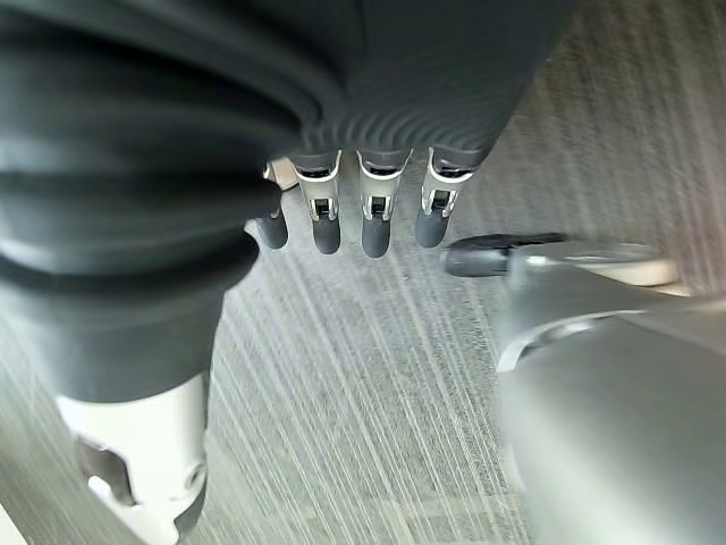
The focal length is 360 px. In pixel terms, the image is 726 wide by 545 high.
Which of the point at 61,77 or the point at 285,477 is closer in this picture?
the point at 61,77

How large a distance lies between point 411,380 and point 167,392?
0.662 meters

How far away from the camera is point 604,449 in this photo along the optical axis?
14.7cm

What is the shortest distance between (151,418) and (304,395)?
0.733m

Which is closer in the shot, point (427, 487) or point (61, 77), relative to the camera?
point (61, 77)

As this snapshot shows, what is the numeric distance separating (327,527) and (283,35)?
3.330 ft

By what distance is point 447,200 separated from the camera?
0.160 meters

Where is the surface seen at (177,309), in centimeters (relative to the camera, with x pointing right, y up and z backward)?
(-2.8, -0.3, -6.0)

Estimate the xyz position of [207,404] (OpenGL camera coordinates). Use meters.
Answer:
(-0.032, -0.026, -0.083)

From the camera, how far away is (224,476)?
0.912 m

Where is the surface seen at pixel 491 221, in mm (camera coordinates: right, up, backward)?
(232, 110, -568)

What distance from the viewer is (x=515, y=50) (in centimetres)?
6.3

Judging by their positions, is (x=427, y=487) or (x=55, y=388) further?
(x=427, y=487)

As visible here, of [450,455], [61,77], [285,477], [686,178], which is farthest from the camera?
[285,477]

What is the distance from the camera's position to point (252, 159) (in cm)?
6.6

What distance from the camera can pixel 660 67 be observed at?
1.510 ft

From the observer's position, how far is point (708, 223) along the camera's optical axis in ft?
1.625

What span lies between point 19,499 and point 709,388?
5.959 feet

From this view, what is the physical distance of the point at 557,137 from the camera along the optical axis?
0.513 m

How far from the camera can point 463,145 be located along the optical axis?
3.79 inches

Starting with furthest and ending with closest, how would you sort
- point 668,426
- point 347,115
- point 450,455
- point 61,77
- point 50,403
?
point 50,403
point 450,455
point 668,426
point 347,115
point 61,77

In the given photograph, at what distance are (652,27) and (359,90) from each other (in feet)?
2.053

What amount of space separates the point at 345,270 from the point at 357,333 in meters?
0.126
